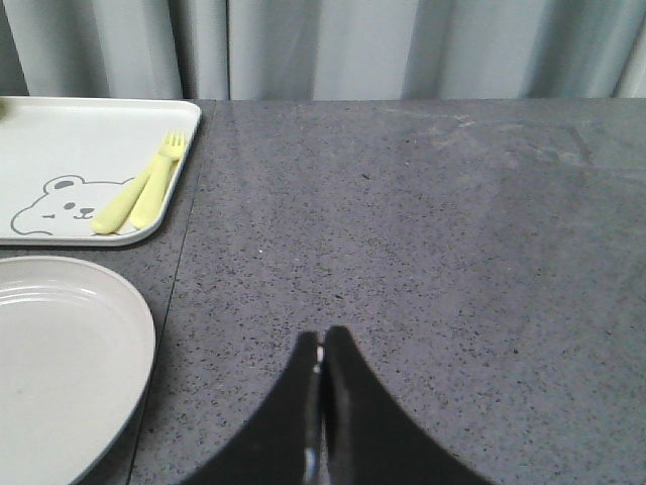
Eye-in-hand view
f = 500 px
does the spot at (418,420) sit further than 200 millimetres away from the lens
Yep
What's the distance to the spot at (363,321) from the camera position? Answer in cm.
35.9 centimetres
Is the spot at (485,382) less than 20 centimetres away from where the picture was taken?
Nope
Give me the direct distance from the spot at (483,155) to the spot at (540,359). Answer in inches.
11.2 inches
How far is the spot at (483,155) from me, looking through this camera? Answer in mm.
563 millimetres
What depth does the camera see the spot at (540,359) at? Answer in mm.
338 millimetres
